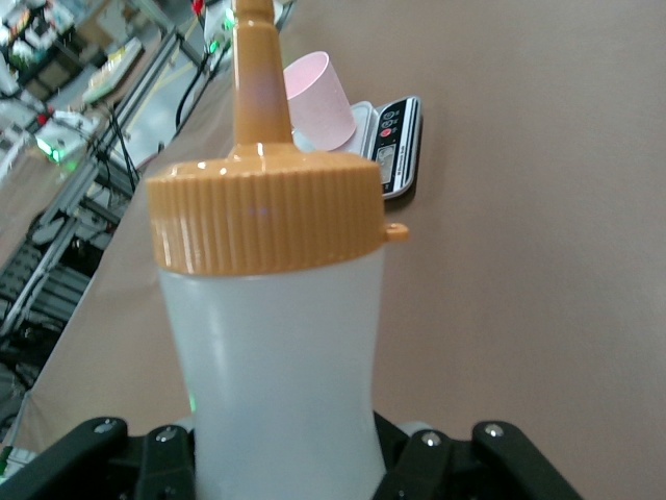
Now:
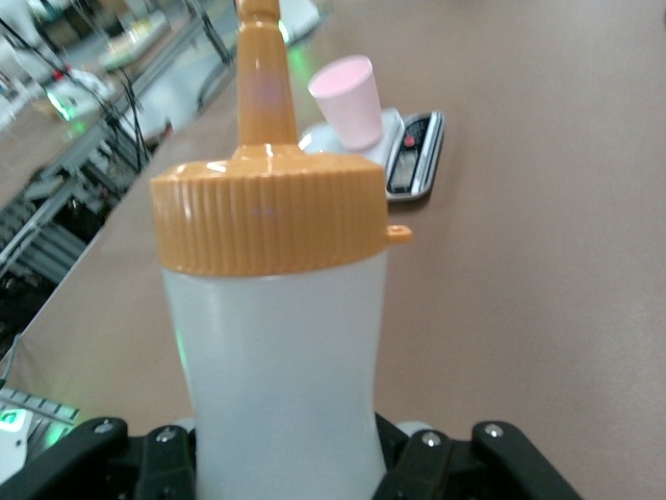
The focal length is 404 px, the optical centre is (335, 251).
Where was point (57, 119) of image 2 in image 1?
[49, 162]
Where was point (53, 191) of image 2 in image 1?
[56, 234]
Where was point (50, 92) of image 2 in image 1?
[38, 137]
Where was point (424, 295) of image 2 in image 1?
[420, 303]
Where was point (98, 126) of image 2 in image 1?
[88, 162]
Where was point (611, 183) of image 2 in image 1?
[612, 147]
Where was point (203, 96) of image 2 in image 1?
[180, 114]
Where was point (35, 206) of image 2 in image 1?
[41, 252]
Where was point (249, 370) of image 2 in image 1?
moved
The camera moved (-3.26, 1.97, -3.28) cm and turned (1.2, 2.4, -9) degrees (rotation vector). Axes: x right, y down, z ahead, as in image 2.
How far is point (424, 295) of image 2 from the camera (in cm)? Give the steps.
Same point in image 1: (420, 303)
Lens distortion: small
Corrected for the turn = (420, 303) rotated by (-1.2, -2.4, 9) degrees = (393, 322)
Shift in x = 393 − 424 = -31 px
Pixels from centre = 393 − 335 = 58 px
Depth = (focal length × move right − pixels from centre × move ahead) ÷ shift = (404 × (-3.26) − 58 × (-3.28)) ÷ (-31) = (-1317.04 − (-190.24)) ÷ (-31) = -1126.8 ÷ (-31) = 36.3 cm
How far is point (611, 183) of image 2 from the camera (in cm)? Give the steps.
Same point in image 1: (612, 147)
Lens distortion: small
Corrected for the turn = (612, 147) rotated by (-1.2, -2.4, 9) degrees = (598, 200)
Shift in y = 200 − 183 = 17 px
Pixels from centre = 200 − 251 = -51 px
Depth = (focal length × move down − pixels from centre × move ahead) ÷ shift = (404 × 1.97 − (-51) × (-3.28)) ÷ 17 = (795.88 − 167.28) ÷ 17 = 628.6 ÷ 17 = 37.0 cm
